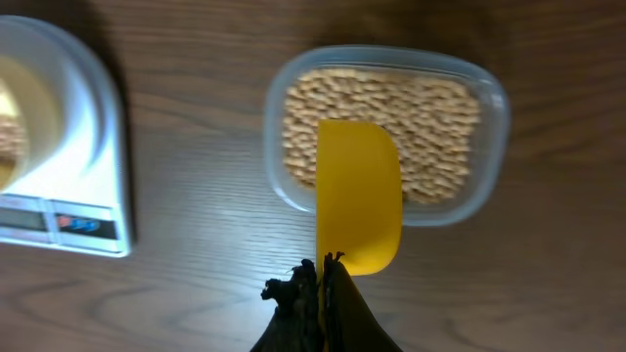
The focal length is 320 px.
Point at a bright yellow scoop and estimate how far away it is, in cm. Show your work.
Position in the image: (357, 177)
Endpoints: (358, 122), (358, 274)
Span in the image = 274 - 122 = 152 px
Actual span ≈ 5.7 cm
Depth = focal length · actual span / span in the image = 320 · 5.7 / 152 = 12.0 cm
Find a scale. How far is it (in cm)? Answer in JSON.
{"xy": [66, 204], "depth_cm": 30.7}
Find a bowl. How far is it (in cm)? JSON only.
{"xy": [377, 58], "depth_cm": 20.6}
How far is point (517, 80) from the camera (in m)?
0.264
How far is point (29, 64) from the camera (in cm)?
24.9
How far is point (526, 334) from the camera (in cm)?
33.6
